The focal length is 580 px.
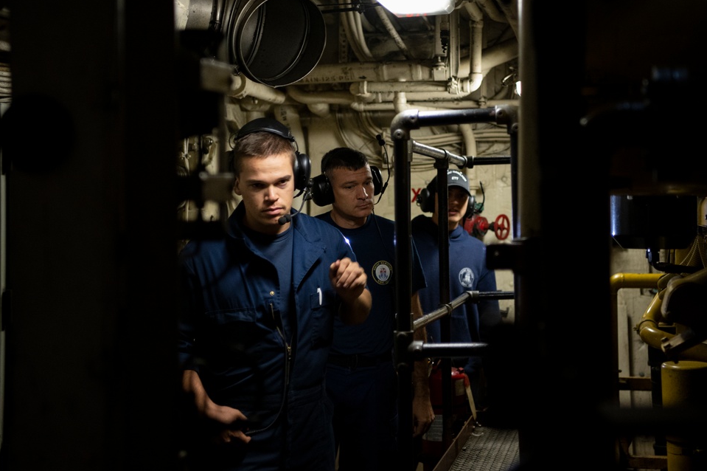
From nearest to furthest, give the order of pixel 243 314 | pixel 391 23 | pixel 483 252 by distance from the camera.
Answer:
pixel 243 314 < pixel 483 252 < pixel 391 23

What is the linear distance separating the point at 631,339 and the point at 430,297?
8.20 ft

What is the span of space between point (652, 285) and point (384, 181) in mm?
2814

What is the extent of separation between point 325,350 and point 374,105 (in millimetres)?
3353

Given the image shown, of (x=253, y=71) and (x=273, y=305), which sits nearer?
(x=273, y=305)

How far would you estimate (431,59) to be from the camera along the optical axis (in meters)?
4.30

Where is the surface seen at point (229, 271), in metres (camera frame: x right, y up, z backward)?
(-0.42, -0.12, -1.96)

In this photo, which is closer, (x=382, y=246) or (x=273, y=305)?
(x=273, y=305)

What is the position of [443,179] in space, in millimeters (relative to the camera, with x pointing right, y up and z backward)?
(356, 223, -2293)

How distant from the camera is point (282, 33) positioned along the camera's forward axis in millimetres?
2713

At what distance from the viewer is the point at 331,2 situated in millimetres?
4432

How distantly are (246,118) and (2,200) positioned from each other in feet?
11.7

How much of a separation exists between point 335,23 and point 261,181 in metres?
3.31

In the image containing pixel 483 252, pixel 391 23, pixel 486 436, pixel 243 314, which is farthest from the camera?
pixel 391 23

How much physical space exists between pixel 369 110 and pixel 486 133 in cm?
106

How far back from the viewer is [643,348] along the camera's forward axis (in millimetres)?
4868

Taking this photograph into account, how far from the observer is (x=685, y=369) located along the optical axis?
2001 millimetres

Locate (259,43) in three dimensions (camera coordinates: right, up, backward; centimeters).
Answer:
(-43, 87, -265)

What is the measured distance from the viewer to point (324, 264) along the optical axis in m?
2.17

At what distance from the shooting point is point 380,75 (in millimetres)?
4375

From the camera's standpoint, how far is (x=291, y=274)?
204 cm

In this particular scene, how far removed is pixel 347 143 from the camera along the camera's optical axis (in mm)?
5425

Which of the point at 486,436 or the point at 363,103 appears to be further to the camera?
the point at 363,103
